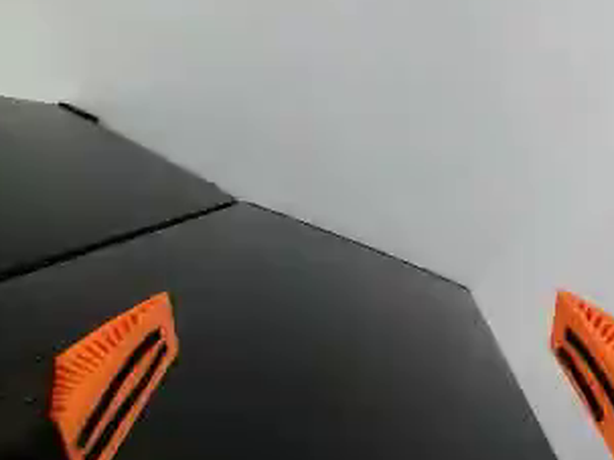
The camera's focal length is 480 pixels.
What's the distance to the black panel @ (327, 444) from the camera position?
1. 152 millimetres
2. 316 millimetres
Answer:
2.
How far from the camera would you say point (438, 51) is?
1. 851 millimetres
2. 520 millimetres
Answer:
1.
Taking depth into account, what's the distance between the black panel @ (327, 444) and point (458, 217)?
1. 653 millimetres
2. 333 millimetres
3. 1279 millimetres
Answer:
1.
